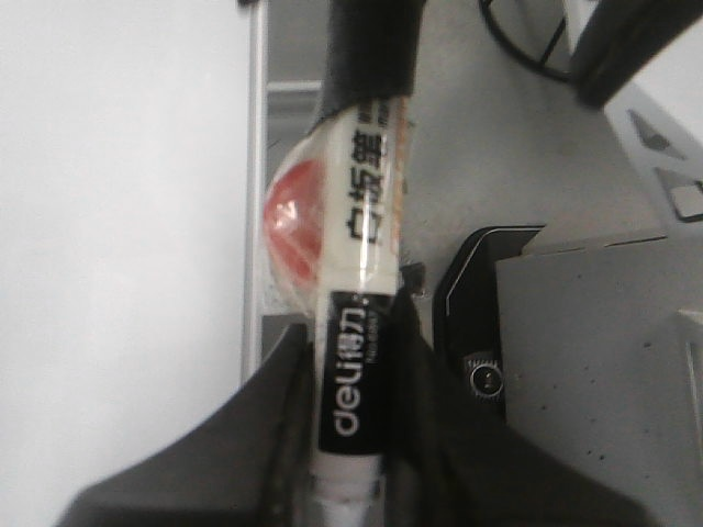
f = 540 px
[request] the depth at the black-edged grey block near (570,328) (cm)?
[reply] 64.3
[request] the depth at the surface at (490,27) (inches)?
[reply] 44.8
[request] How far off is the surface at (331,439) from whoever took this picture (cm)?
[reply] 9.9
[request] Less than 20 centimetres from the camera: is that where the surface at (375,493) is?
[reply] Yes.
